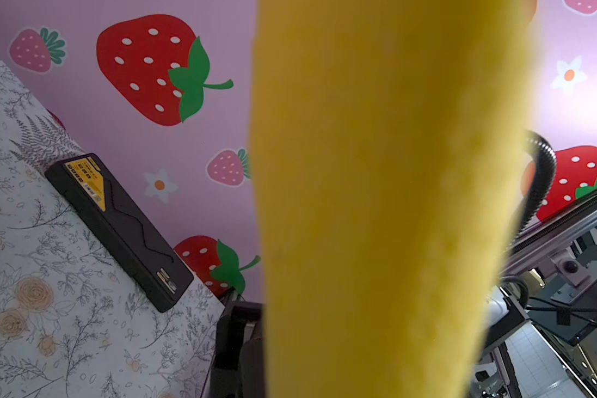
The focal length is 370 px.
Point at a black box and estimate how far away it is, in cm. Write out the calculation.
Location: (83, 179)
Opposite edges: (102, 244), (141, 211)
Size in the image = √((141 − 102)² + (244 − 211)²) = 51 px
True size ≈ 7.6 cm
Distance = focal length × true size / size in the image = 370 × 7.6 / 51 = 55.1 cm
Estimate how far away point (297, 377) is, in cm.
6.9
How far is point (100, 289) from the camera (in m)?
0.470
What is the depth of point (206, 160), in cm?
66.7
